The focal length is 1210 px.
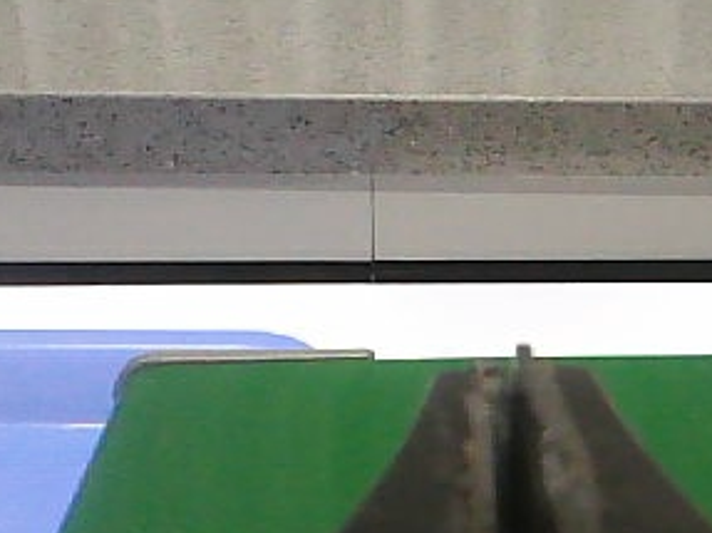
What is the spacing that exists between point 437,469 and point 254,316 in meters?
0.478

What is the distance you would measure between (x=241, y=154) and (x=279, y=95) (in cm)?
3.4

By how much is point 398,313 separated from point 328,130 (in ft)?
0.299

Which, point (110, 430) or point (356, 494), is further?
point (110, 430)

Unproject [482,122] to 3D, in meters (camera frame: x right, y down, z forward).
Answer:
(0.058, -0.066, 0.557)

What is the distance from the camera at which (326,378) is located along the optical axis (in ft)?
1.275

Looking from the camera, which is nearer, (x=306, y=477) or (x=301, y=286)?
(x=306, y=477)

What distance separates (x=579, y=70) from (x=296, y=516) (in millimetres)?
329

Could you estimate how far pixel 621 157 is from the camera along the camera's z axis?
561 millimetres

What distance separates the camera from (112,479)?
0.349m

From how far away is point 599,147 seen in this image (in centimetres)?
55.9

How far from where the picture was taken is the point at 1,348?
0.491 meters

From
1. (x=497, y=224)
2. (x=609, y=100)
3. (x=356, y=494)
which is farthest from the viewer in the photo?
(x=497, y=224)

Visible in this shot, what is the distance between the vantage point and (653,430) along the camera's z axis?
35.7 centimetres

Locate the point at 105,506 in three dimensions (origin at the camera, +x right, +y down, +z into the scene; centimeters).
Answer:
(-6.5, 6.3, 33.9)

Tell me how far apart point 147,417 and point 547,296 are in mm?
255

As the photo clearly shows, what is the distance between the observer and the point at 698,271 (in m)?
0.591

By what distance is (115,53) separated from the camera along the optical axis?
0.623m

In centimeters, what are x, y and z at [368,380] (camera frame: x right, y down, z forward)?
(0.4, 3.5, 38.6)

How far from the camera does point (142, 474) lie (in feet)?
1.149

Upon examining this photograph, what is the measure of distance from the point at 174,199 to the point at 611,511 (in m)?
0.519

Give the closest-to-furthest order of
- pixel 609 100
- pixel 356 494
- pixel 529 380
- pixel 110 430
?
pixel 529 380 → pixel 356 494 → pixel 110 430 → pixel 609 100

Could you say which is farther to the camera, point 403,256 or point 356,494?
point 403,256
